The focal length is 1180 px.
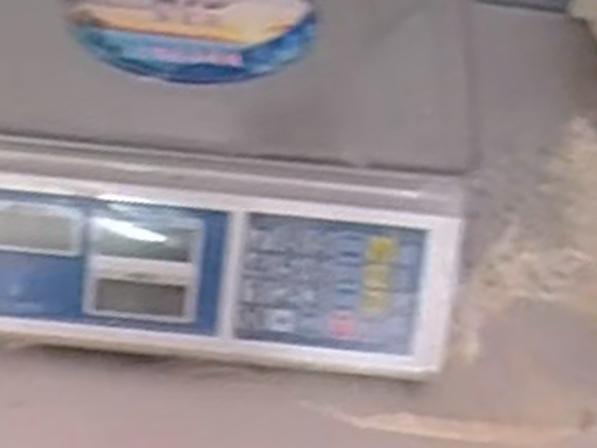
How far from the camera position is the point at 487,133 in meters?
0.854

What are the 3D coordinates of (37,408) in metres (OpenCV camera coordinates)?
(-0.160, 0.113, 0.707)

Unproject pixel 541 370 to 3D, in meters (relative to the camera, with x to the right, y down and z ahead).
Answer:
(0.153, 0.093, 0.770)

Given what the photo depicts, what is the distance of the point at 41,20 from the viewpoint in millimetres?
692

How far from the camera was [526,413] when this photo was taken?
75.2cm

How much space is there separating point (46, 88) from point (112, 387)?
0.618 feet

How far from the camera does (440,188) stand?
0.711 meters

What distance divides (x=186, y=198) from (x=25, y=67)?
121mm

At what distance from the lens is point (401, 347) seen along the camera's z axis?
70.9cm

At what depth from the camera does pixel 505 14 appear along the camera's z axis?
34.86 inches

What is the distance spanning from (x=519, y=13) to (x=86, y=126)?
1.221ft

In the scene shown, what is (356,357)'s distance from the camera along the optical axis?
705 mm

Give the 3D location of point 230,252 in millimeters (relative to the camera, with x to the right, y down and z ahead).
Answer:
(-41, 17, 688)

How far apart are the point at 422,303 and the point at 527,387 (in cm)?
10.3

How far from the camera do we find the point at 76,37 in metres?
0.696

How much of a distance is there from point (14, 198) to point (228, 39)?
163 millimetres

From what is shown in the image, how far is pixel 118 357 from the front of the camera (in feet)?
2.341
